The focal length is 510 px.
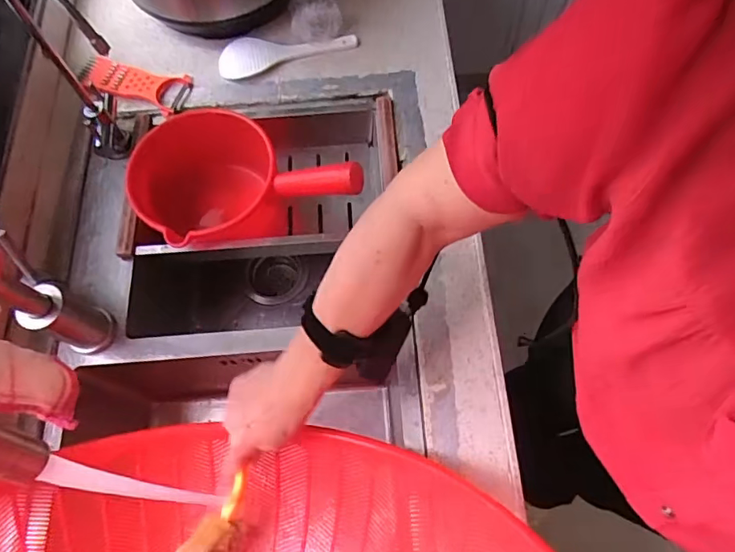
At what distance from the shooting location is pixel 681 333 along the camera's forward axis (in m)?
0.246

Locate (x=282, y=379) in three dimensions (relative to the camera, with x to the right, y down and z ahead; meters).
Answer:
(-0.076, 0.093, 0.454)

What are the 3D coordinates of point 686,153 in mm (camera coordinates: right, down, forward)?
(134, -51, 212)

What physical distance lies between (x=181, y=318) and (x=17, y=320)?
0.305 m

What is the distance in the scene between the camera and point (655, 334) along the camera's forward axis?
10.21 inches

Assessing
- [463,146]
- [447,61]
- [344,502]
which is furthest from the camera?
[447,61]

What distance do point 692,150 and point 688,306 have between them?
7.4 cm

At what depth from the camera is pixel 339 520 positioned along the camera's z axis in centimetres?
53.1

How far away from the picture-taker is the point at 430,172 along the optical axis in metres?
0.340

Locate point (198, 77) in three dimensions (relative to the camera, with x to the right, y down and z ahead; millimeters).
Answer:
(-243, -286, 727)

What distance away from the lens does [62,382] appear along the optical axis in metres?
0.294

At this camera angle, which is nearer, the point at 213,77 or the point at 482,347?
the point at 482,347

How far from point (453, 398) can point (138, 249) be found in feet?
1.341

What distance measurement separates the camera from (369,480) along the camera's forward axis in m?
0.517

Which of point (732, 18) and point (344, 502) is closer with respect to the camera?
point (732, 18)

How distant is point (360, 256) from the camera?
1.267 ft

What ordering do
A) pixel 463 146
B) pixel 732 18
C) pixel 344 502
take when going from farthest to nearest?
pixel 344 502 → pixel 463 146 → pixel 732 18

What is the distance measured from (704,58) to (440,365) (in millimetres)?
400

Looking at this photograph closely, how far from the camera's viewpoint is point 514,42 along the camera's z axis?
1.409 metres

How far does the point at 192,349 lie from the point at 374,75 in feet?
1.450

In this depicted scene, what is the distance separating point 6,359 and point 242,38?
61.2 centimetres

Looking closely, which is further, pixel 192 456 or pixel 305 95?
pixel 305 95

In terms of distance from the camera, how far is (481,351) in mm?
549
